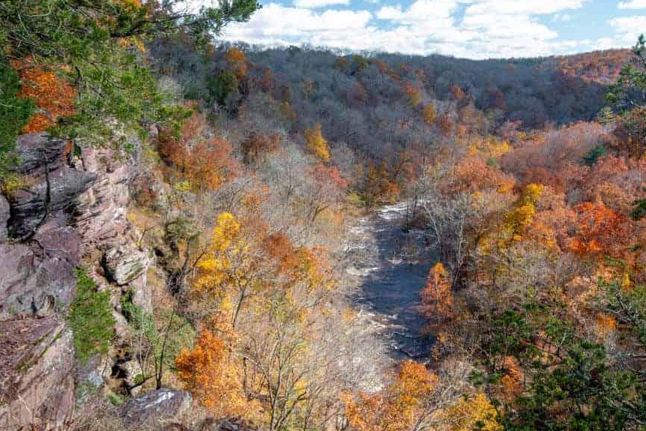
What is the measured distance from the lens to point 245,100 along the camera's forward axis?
201ft

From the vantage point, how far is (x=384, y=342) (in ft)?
91.5

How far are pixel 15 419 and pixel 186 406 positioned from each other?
3.82m

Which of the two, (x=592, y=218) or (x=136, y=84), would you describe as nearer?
(x=136, y=84)

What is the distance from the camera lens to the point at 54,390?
794 cm

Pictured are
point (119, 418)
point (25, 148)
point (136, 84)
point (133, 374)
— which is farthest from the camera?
point (133, 374)

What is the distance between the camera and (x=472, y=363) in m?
20.7

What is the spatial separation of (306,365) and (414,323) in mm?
15506

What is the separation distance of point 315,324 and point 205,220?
31.3 feet

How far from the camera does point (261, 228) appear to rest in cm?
2672

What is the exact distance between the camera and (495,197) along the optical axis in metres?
33.4

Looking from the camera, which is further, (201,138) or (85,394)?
(201,138)

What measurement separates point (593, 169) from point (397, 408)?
30.2 m

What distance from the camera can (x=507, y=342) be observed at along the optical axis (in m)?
6.75

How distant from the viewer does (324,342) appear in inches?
780

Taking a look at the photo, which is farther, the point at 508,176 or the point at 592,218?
the point at 508,176

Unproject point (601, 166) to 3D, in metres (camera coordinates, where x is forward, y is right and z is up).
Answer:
(35.42, 23.92, 4.18)

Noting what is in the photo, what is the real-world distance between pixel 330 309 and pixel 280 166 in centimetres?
1665

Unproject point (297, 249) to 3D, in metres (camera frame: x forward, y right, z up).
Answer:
(27.38, -1.71, -2.29)

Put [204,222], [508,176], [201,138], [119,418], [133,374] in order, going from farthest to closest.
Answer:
[508,176] → [201,138] → [204,222] → [133,374] → [119,418]

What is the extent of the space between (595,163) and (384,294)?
23.8 metres

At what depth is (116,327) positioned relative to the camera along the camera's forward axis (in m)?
15.0

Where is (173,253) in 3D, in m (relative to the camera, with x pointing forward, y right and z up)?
(22.68, -8.19, -2.10)
